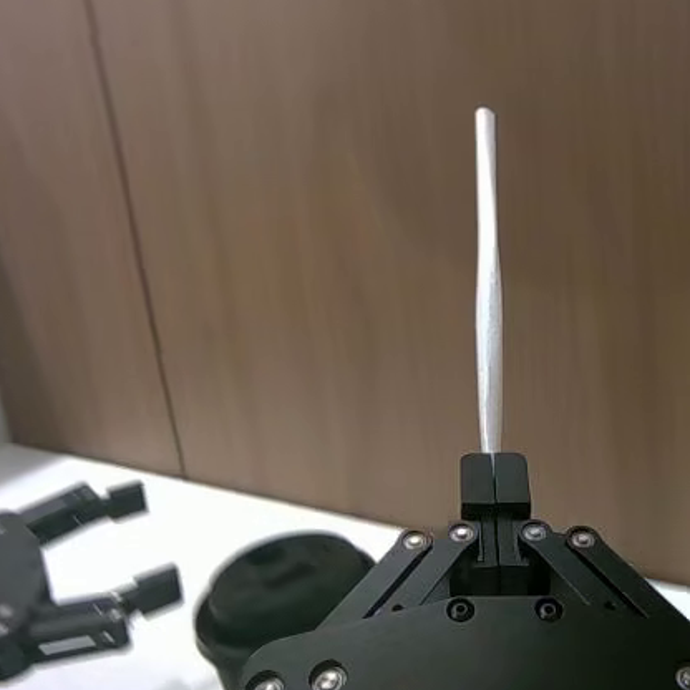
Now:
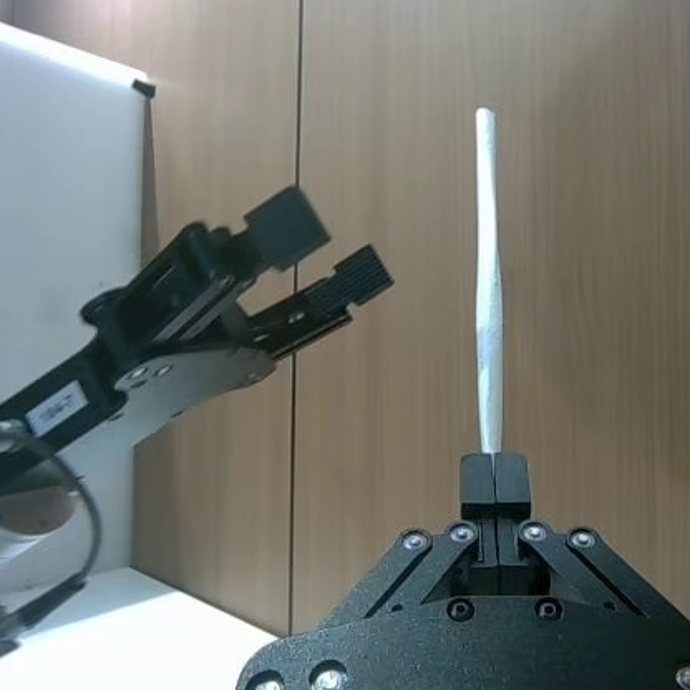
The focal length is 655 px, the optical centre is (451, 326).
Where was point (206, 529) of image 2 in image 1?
[79, 395]
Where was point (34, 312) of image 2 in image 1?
out of view
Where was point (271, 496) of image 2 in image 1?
[135, 352]
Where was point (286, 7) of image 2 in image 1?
out of view
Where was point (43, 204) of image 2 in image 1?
out of view
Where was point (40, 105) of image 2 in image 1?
out of view
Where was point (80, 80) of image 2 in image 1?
out of view
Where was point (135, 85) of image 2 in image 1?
out of view
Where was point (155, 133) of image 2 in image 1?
out of view
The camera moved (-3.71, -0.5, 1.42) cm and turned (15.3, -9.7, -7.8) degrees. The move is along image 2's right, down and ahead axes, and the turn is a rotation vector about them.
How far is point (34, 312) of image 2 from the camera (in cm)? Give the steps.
In image 1: out of view, so can't triangulate
Depth ≈ 78.8 cm
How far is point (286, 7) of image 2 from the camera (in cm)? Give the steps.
In image 1: out of view, so can't triangulate
Depth ≈ 69.1 cm
